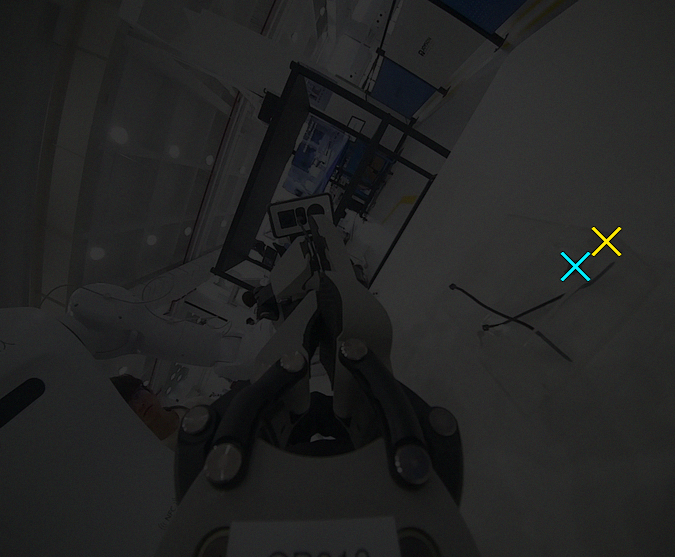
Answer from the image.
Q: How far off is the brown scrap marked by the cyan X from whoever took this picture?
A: ~0.182 metres
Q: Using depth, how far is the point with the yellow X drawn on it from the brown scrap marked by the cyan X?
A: ~0.025 metres
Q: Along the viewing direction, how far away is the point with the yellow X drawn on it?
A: ~0.167 metres
